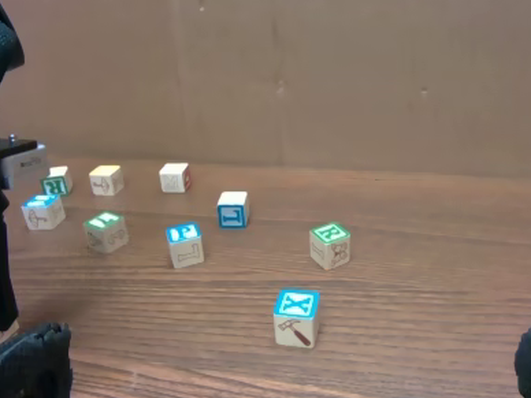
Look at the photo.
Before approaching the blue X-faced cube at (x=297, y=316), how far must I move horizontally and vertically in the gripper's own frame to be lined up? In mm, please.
Left by 7 millimetres / down by 150 millimetres.

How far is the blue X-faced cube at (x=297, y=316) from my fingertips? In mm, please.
Roughly 235 millimetres.

